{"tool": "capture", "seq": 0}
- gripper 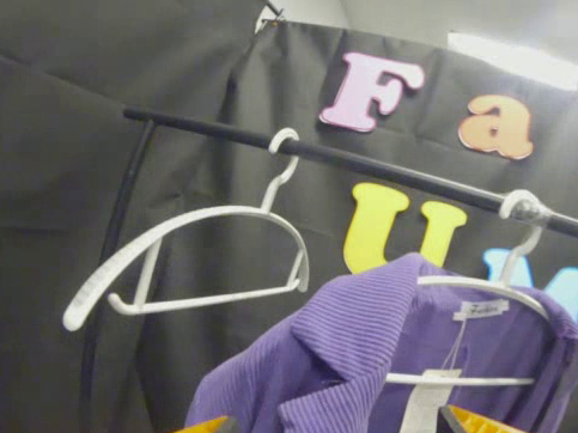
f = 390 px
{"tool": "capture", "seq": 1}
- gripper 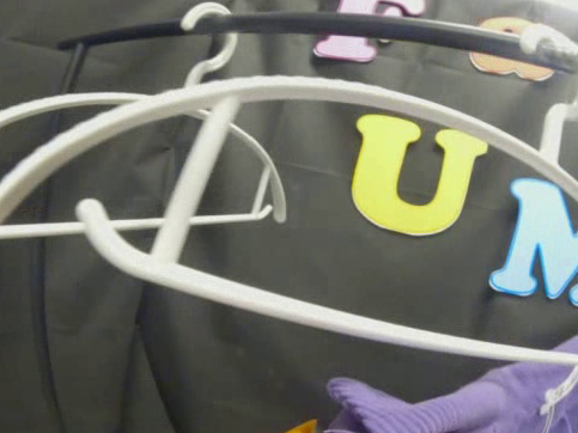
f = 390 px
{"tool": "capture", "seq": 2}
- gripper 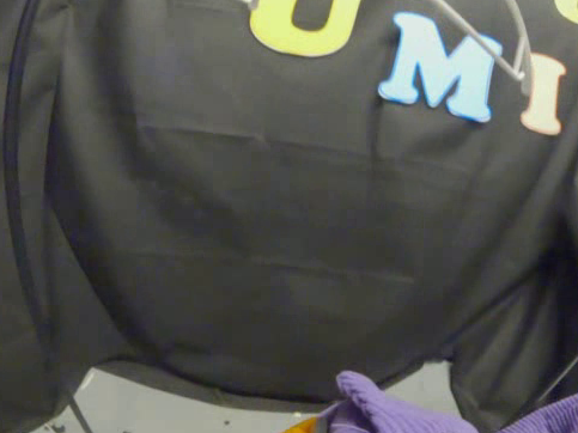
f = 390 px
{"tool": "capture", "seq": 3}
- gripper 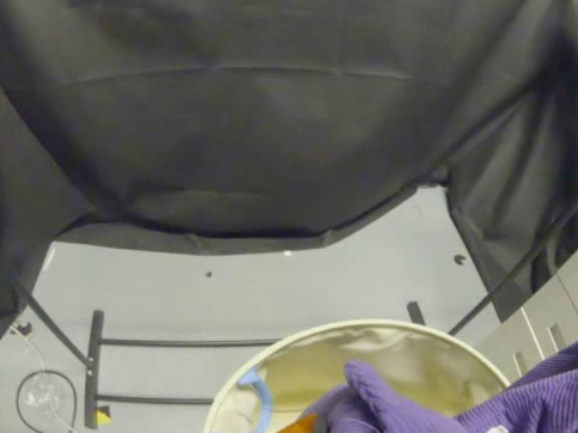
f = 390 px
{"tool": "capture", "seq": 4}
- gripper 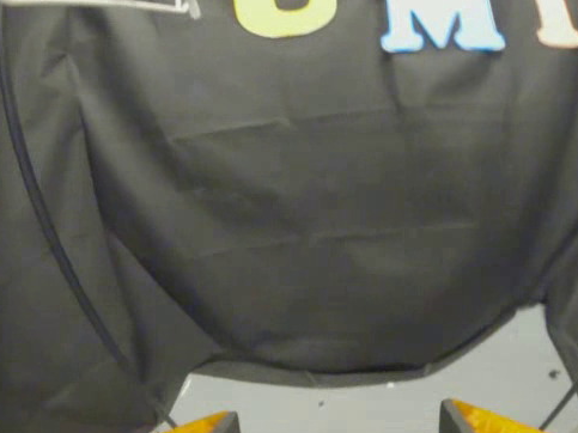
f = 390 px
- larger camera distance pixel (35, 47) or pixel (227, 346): pixel (227, 346)
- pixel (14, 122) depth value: 41 centimeters
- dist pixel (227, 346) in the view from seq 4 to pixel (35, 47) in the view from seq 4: 123 centimeters
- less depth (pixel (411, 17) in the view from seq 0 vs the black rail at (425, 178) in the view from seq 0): the black rail at (425, 178) in the view from seq 0
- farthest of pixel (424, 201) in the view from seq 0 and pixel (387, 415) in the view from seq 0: pixel (424, 201) in the view from seq 0
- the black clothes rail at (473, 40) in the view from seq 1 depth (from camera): 17 centimeters
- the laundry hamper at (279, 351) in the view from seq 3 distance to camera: 40 centimeters
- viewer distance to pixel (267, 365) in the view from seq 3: 39 centimeters
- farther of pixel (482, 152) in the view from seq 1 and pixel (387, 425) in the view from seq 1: pixel (482, 152) in the view from seq 1
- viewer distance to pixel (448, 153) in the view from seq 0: 109 centimeters
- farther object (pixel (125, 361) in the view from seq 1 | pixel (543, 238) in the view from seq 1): pixel (125, 361) in the view from seq 1
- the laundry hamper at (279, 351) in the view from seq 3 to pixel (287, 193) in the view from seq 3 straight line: 66 centimeters
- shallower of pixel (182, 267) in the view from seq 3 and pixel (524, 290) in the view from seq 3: pixel (182, 267) in the view from seq 3
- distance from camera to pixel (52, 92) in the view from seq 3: 72 centimeters
